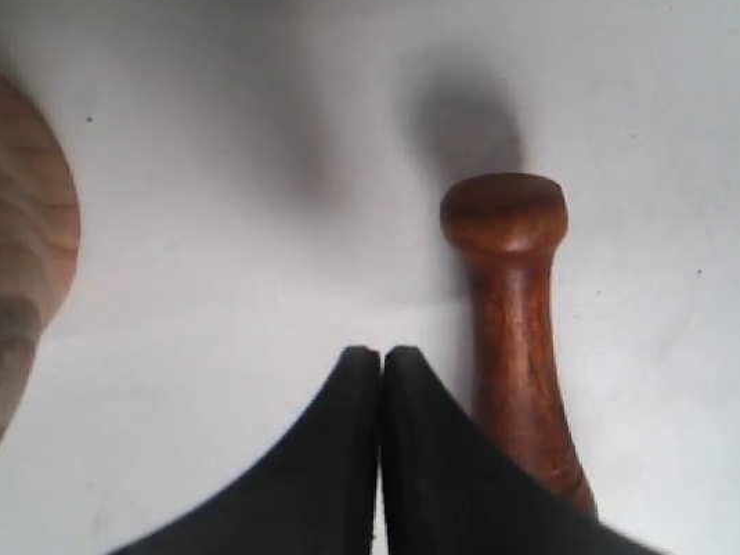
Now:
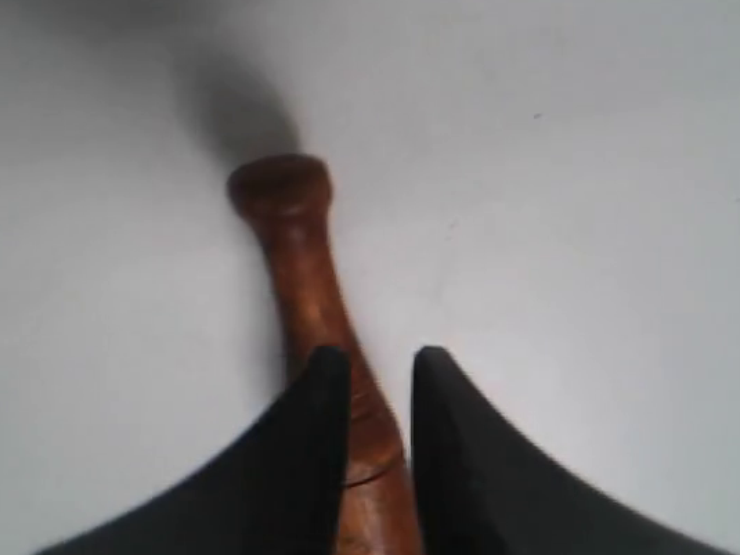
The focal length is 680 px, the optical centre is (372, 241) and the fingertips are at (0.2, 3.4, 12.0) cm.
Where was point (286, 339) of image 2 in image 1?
[478, 393]
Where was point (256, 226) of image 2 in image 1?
[467, 258]
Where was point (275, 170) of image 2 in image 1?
[498, 193]
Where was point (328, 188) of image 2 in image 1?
[560, 223]
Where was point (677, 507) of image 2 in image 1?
out of view
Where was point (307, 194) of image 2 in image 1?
[533, 228]
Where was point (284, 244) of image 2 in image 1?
[497, 285]
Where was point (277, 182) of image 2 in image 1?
[498, 208]
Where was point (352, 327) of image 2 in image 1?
[559, 387]
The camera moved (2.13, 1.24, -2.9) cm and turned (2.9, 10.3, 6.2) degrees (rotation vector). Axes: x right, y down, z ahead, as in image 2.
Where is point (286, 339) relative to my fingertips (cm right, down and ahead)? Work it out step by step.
Same point in image 1: (478, 393)
Lens distortion: small
Corrected for the turn = (478, 393) rotated by (-2.9, -10.3, -6.2) degrees = (373, 421)
Disparity in x = 373 - 286 = 87 px
Pixels from centre = 373 - 372 = 1 px
Depth = (focal length · move right - pixels from centre · move ahead) / disparity = (680 · 2.13 - 1 · (-2.9)) / 87 = (1448.4 - (-2.9)) / 87 = 1451.3 / 87 = 16.7 cm
Right of the camera = (x - centre x) · depth / focal length = (286 - 372) · 16.7 / 680 = -2.1 cm
Down from the camera = (y - centre y) · depth / focal length = (339 - 241) · 16.7 / 680 = 2.4 cm
From the fingertips = (right, down, depth) - fingertips = (-2.1, 2.4, 16.7) - (0.2, 3.4, 12.0) = (-2.3, -1.0, 4.7) cm
Between the fingers? no
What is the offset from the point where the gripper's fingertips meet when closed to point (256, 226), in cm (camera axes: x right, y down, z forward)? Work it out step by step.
Same point in image 1: (467, 258)
Lens distortion: small
Corrected for the turn = (467, 258) rotated by (-2.9, -10.3, -6.2) degrees = (348, 289)
Disparity in x = 348 - 256 = 92 px
Pixels from centre = 348 - 372 = -24 px
Depth = (focal length · move right - pixels from centre · move ahead) / disparity = (680 · 2.13 - (-24) · (-2.9)) / 92 = (1448.4 - 69.6) / 92 = 1378.8 / 92 = 15.0 cm
Right of the camera = (x - centre x) · depth / focal length = (256 - 372) · 15.0 / 680 = -2.6 cm
Down from the camera = (y - centre y) · depth / focal length = (226 - 241) · 15.0 / 680 = -0.3 cm
From the fingertips = (right, down, depth) - fingertips = (-2.6, -0.3, 15.0) - (0.2, 3.4, 12.0) = (-2.8, -3.7, 3.0) cm
Between the fingers? no
